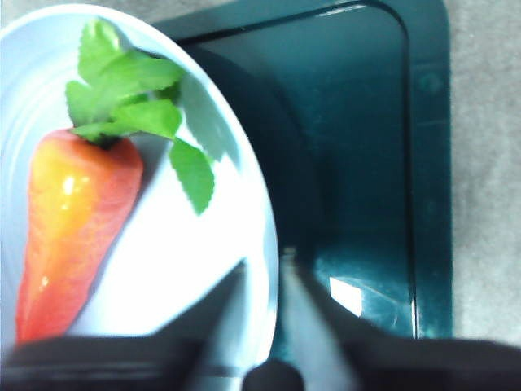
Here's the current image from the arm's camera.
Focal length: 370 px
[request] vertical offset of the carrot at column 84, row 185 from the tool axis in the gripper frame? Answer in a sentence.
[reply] The up/down offset of the carrot at column 84, row 185 from the tool axis, in the gripper's frame, is 2.6 cm up.
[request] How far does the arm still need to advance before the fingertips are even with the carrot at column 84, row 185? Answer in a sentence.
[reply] Along the tool axis, the carrot at column 84, row 185 sits beyond the tool tip by 2.5 cm.
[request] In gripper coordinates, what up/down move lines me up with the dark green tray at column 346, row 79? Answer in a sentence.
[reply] In the end effector's frame, the vertical correction needed to align with the dark green tray at column 346, row 79 is 6.3 cm up.
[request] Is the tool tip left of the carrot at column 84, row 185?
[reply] no
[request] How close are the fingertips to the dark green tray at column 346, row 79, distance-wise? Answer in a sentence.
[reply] The dark green tray at column 346, row 79 sits 7.6 cm from the gripper's fingertips.
